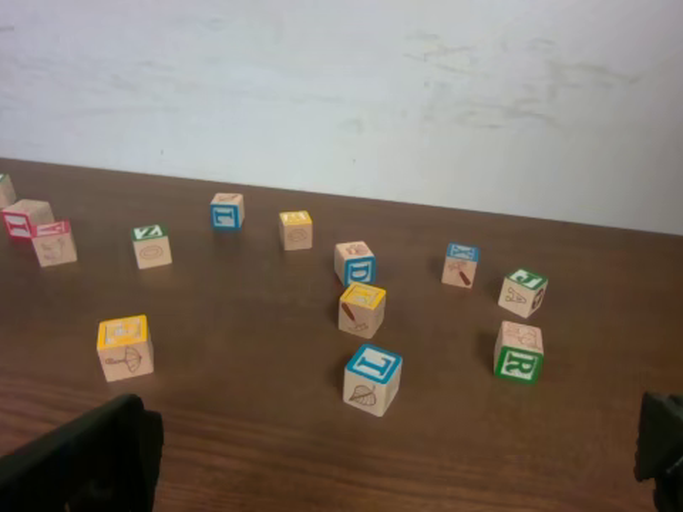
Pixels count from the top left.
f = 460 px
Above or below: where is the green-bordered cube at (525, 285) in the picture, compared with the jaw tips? Above
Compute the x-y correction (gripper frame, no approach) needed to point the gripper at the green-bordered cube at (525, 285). 135 mm right, 128 mm down
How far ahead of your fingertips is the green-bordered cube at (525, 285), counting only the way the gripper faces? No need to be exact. Around 298 mm
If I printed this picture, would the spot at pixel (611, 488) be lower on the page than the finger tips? Yes
